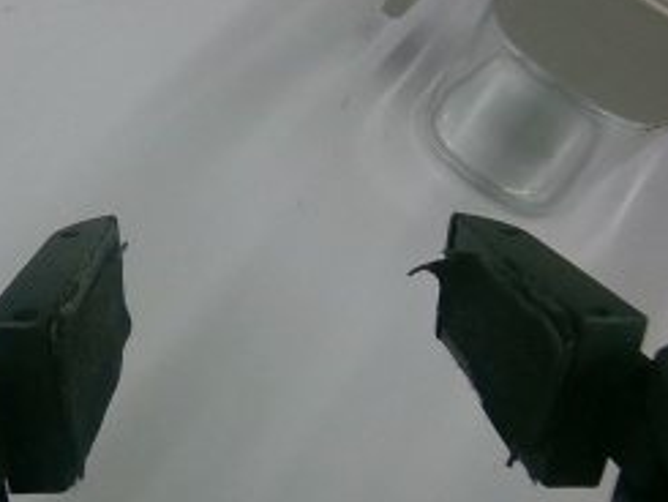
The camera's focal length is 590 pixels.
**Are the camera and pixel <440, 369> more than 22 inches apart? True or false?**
False

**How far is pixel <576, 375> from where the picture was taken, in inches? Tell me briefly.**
Looks like 3.1 inches.

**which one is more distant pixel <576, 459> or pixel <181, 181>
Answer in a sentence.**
Pixel <181, 181> is more distant.

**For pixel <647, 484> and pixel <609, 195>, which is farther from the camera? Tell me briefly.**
Pixel <609, 195>, I'd say.

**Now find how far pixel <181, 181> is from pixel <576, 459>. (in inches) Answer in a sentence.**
I get 7.3 inches.

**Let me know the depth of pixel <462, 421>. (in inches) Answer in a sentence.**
It's roughly 8.8 inches from the lens.

